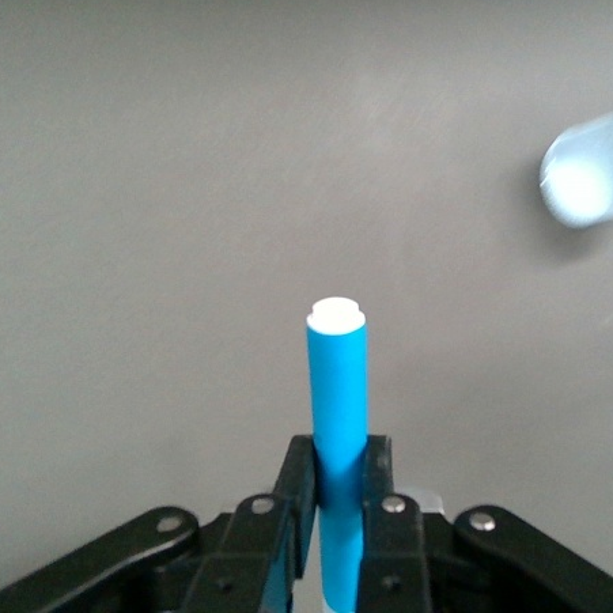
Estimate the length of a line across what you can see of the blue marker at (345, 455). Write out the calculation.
Physical span ≈ 1.4 cm
Opposite edges: (317, 455), (366, 455)
Span in pixels = 366 - 317 = 49 px
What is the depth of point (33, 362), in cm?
30.8
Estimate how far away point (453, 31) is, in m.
0.419
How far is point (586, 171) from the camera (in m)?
0.411
